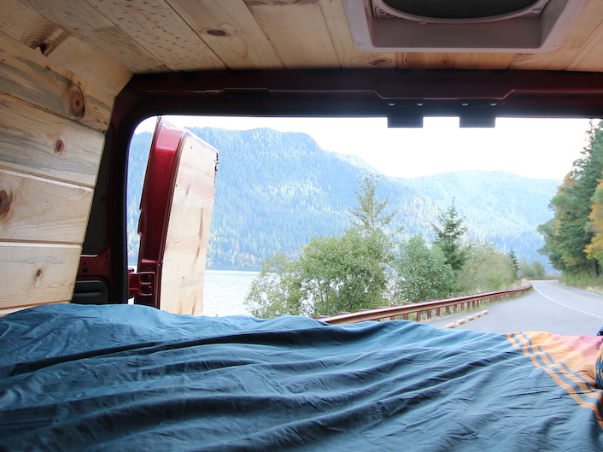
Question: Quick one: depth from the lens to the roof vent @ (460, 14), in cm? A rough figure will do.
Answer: roughly 142cm

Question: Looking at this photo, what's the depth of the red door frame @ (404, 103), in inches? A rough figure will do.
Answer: roughly 67in

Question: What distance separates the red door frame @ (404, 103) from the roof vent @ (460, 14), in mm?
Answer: roughly 334mm

